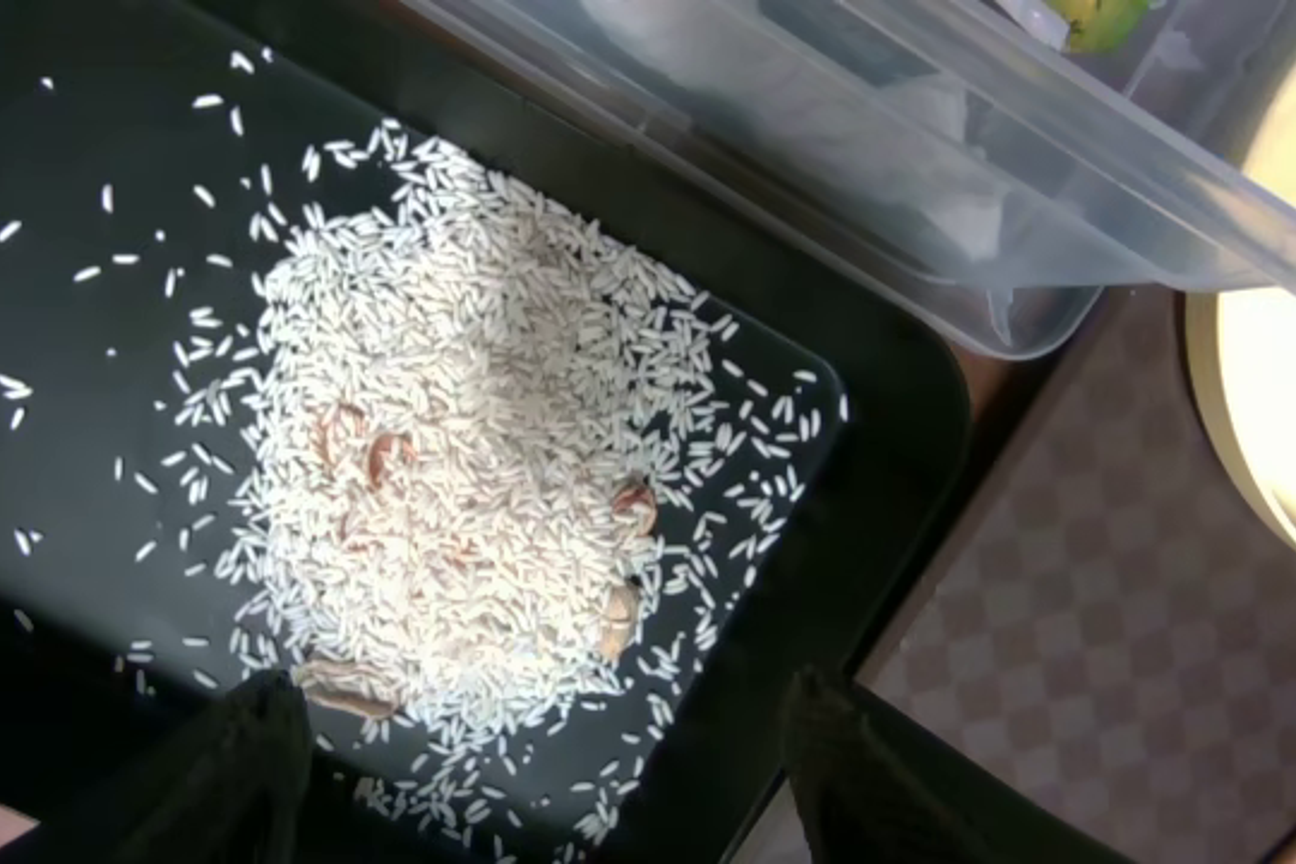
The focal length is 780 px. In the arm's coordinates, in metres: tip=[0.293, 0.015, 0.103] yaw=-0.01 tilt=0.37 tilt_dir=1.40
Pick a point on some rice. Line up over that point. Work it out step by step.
Rice: pixel (464, 457)
Where the gripper would land: (510, 526)
Gap right in the picture ≈ -0.011 m
Gap up in the picture ≈ 0.018 m
Picture right, in the arm's axes = (cos(yaw), sin(yaw)) = (cos(-0.01), sin(-0.01)) = (1.000, -0.010)
Picture up, in the arm's axes = (-sin(yaw), cos(yaw)) = (0.010, 1.000)
Move = gap right × picture right + gap up × picture up = -0.011 × (1.000, -0.010) + 0.018 × (0.010, 1.000) = (-0.011, 0.018) m
New position = tip + move = (0.293, 0.015) + (-0.011, 0.018) = (0.282, 0.033) m
Distance to move = √((-0.011)² + 0.018²) = 0.021 m
Lined up before moving (within 0.02 m)? 0.021 ≥ 0.02, so no
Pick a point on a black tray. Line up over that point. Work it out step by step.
Black tray: pixel (6, 553)
Where the gripper would land: (510, 526)
Gap right in the picture ≈ -0.130 m
Gap up in the picture ≈ -0.008 m
Picture right, in the arm's axes = (cos(yaw), sin(yaw)) = (cos(-0.01), sin(-0.01)) = (1.000, -0.010)
Picture up, in the arm's axes = (-sin(yaw), cos(yaw)) = (0.010, 1.000)
Move = gap right × picture right + gap up × picture up = -0.130 × (1.000, -0.010) + (-0.008) × (0.010, 1.000) = (-0.130, -0.007) m
New position = tip + move = (0.293, 0.015) + (-0.130, -0.007) = (0.163, 0.008) m
Distance to move = √((-0.130)² + (-0.007)²) = 0.130 m
Lined up before moving (within 0.02 m)? 0.130 ≥ 0.02, so no
